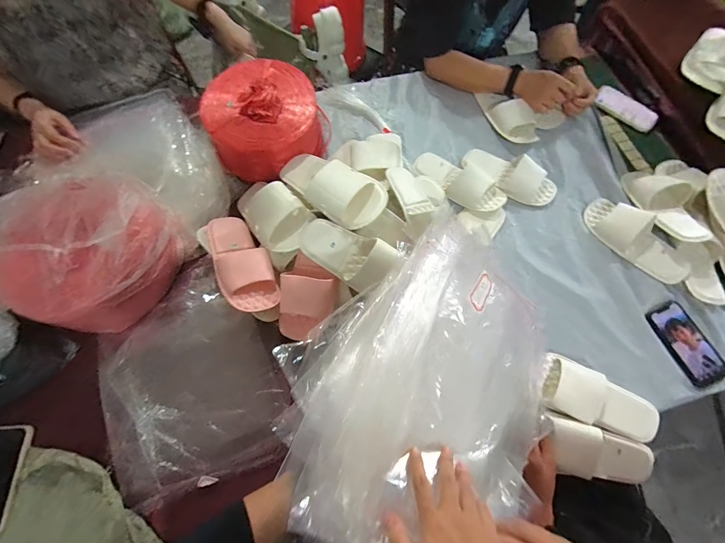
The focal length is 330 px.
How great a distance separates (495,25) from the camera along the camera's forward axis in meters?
0.90

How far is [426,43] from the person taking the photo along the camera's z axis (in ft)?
3.21

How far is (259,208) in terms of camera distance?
2.069ft

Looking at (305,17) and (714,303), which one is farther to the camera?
(305,17)

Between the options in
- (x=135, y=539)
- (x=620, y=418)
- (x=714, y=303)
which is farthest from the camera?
(x=714, y=303)

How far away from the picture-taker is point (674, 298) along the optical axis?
2.183 ft

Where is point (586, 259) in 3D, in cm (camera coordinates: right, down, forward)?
(48.7, -2.6, 70.9)

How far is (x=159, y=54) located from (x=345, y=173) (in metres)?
0.81

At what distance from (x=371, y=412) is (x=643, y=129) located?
98.9cm

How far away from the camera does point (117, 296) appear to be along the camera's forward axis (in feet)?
1.77

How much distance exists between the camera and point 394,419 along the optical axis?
1.216 ft

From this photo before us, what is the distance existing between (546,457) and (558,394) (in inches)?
4.31

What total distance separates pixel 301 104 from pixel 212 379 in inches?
23.66

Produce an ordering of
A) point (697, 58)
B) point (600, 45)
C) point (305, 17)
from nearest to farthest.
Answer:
point (697, 58) → point (600, 45) → point (305, 17)

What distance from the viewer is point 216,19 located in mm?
974

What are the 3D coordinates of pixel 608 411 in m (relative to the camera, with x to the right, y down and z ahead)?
(0.444, 0.252, 0.588)

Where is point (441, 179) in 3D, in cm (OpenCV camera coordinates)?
(18.8, -21.7, 77.2)

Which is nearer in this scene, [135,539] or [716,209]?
[135,539]

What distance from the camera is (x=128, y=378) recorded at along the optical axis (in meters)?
0.59

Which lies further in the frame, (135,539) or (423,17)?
(423,17)

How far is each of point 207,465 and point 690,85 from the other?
1306 millimetres

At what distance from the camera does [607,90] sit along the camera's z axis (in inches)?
34.54

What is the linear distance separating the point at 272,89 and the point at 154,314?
0.54 m
